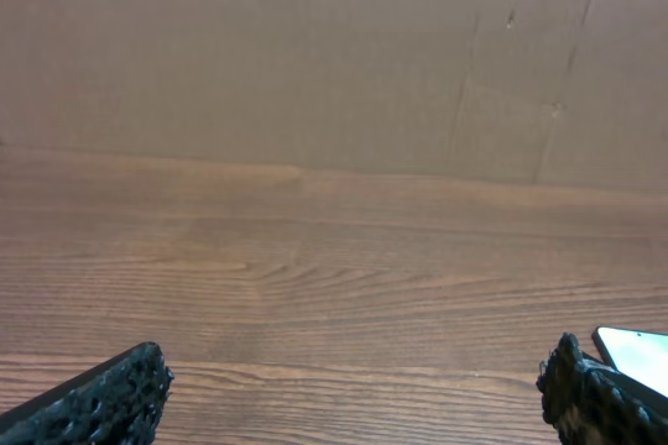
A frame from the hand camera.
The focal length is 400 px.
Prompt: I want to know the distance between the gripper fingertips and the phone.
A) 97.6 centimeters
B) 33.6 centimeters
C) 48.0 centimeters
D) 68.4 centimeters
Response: B) 33.6 centimeters

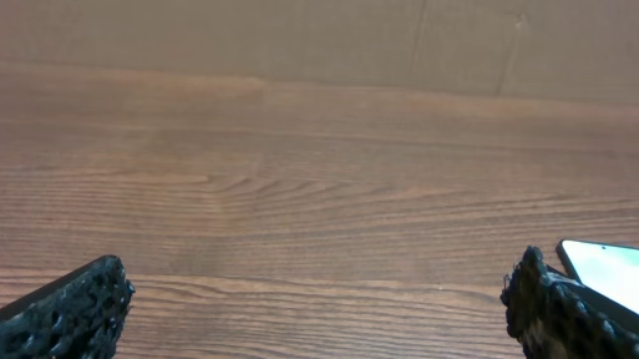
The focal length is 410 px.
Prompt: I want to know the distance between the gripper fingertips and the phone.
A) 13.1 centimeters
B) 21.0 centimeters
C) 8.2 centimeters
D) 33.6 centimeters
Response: D) 33.6 centimeters

